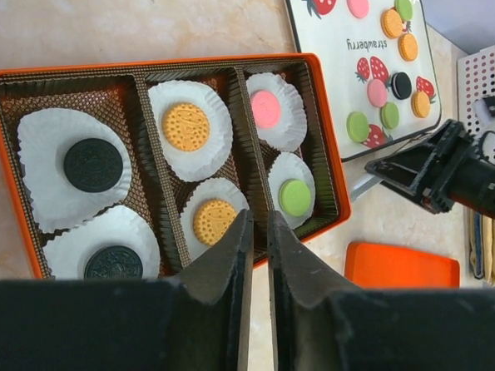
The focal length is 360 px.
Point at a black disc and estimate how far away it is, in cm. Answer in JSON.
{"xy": [93, 165], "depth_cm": 30.0}
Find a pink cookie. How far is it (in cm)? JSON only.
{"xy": [264, 101], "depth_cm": 42.3}
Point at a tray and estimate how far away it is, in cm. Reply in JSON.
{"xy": [345, 38], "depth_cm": 53.9}
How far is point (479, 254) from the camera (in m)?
0.727
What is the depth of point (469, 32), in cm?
76.8
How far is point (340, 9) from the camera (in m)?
0.536
